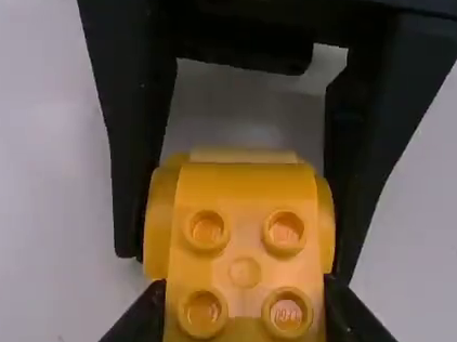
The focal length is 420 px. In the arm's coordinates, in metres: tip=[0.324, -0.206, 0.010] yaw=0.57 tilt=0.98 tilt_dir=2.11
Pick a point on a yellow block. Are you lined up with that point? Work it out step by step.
Yellow block: at (238, 233)
Spot straight below the gripper: (246, 301)
Error right in the picture ≈ -0.002 m
Error up in the picture ≈ 0.011 m
Picture right, in the arm's axes = (cos(yaw), sin(yaw)) = (cos(0.57), sin(0.57)) = (0.842, 0.540)
Picture up, in the arm's axes = (-sin(yaw), cos(yaw)) = (-0.540, 0.842)
Move = error right × picture right + error up × picture up = -0.002 × (0.842, 0.540) + 0.011 × (-0.540, 0.842) = (-0.008, 0.008) m
Target = tip + move = (0.324, -0.206) + (-0.008, 0.008) = (0.316, -0.198) m
Length of the move = √((-0.008)² + 0.008²) = 0.011 m
Lined up (within 0.02 m)? 0.011 < 0.02, so yes
